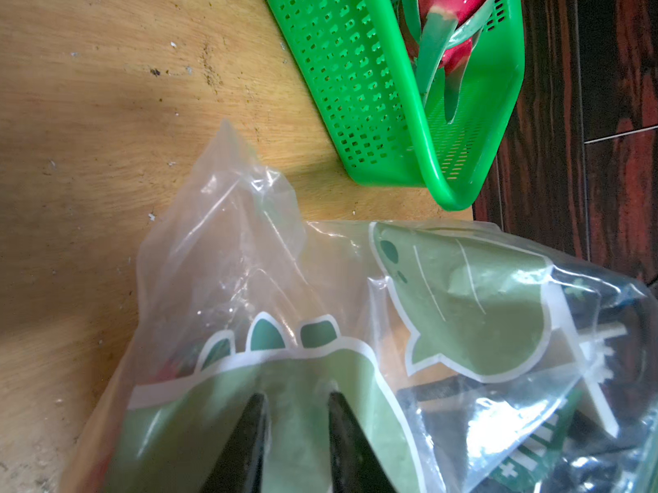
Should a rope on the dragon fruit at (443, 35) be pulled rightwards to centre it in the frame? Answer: no
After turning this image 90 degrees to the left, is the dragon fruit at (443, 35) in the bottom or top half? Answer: top
